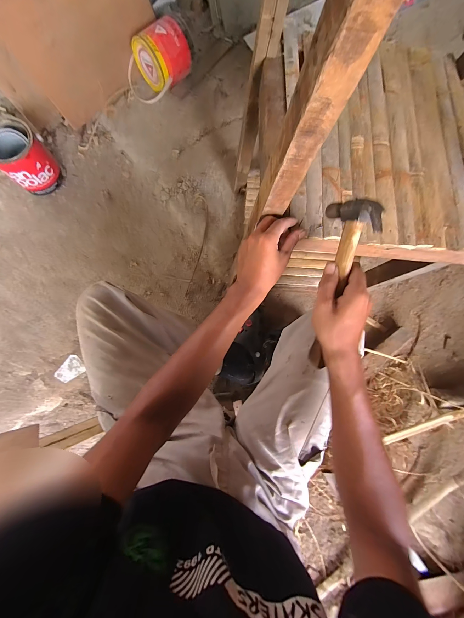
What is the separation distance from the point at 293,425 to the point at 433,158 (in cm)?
55.3

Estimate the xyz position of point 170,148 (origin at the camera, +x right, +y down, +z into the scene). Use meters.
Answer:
(-0.222, -0.575, 0.869)

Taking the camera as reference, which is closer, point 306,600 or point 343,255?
point 306,600

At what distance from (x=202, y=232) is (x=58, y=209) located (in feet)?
1.669

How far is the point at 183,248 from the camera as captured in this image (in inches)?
33.27

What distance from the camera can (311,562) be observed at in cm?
72.2

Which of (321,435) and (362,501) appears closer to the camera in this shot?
(362,501)

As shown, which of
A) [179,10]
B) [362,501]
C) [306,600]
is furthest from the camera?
[179,10]

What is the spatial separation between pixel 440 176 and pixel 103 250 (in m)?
0.904

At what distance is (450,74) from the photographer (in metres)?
0.497

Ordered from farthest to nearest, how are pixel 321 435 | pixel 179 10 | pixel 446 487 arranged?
pixel 179 10 > pixel 446 487 > pixel 321 435

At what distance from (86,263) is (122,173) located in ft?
1.152

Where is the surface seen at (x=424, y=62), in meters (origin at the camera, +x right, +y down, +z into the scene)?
(0.397, -0.508, 0.499)

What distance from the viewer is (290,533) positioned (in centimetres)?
40.5

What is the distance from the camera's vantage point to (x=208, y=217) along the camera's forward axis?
2.775ft

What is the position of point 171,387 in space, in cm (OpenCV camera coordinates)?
(-8.1, 10.6, 32.8)

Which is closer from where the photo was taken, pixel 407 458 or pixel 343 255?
pixel 343 255

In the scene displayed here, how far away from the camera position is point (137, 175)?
2.851ft

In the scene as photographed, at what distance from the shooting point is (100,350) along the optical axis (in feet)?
1.633

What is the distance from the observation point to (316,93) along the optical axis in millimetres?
205

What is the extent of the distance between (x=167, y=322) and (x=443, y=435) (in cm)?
92.2

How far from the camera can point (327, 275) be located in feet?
1.091

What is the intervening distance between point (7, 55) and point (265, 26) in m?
0.782
